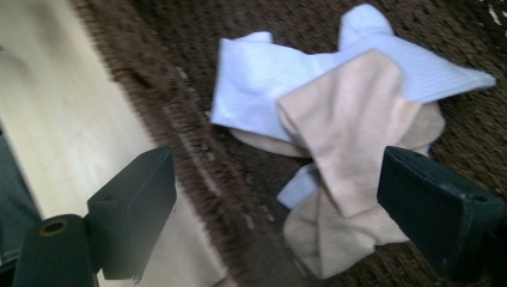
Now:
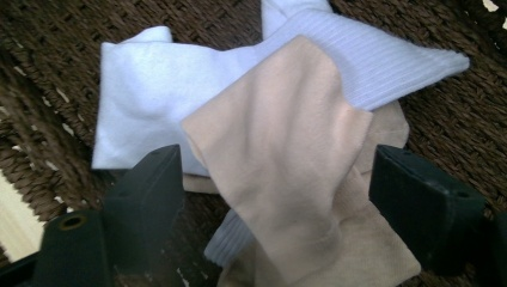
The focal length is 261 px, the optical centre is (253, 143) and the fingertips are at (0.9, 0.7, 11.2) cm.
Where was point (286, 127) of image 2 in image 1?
[359, 107]
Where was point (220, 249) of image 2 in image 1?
[291, 195]
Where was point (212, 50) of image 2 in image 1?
[302, 53]
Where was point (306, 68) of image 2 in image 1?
[378, 70]
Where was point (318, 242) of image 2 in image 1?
[372, 188]
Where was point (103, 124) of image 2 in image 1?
[220, 94]
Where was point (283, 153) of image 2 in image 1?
[356, 123]
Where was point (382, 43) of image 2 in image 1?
[431, 60]
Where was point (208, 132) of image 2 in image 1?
[299, 106]
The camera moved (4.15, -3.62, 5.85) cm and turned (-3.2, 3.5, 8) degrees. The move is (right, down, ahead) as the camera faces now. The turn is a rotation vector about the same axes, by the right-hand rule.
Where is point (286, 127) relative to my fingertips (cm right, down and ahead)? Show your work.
In image 1: (359, 107)
Lens distortion: small
Corrected for the turn = (359, 107) rotated by (3.2, -3.5, -8) degrees = (335, 80)
Parallax in x = 335 - 286 = 49 px
Pixels from centre = 335 - 253 = 82 px
Depth = (focal length * move right - pixels from centre * move ahead) / parallax = (261 * 4.15 - 82 * 5.85) / 49 = (1083.15 - 479.7) / 49 = 603.45 / 49 = 12.3 cm
Right of the camera = (x - centre x) * depth / focal length = (286 - 253) * 12.3 / 261 = 1.6 cm
Down from the camera = (y - centre y) * depth / focal length = (127 - 143) * 12.3 / 261 = -0.8 cm
Offset = (right, down, depth) - fingertips = (1.6, -0.8, 12.3) - (0.9, 0.7, 11.2) = (0.7, -1.5, 1.1) cm
Is that point where the fingertips would close? maybe
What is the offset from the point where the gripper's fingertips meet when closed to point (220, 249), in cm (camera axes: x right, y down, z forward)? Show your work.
In image 1: (291, 195)
Lens distortion: small
Corrected for the turn = (291, 195) rotated by (3.2, -3.5, -8) degrees = (280, 175)
Parallax in y = 175 - 249 = -74 px
Pixels from centre = 175 - 143 = 32 px
Depth = (focal length * move down - pixels from centre * move ahead) / parallax = (261 * (-3.62) - 32 * 5.85) / (-74) = (-944.82 - 187.2) / (-74) = -1132.02 / (-74) = 15.3 cm
Right of the camera = (x - centre x) * depth / focal length = (220 - 253) * 15.3 / 261 = -1.9 cm
Down from the camera = (y - centre y) * depth / focal length = (249 - 143) * 15.3 / 261 = 6.2 cm
Offset = (right, down, depth) - fingertips = (-1.9, 6.2, 15.3) - (0.9, 0.7, 11.2) = (-2.8, 5.5, 4.1) cm
Is that point where the fingertips would close? no
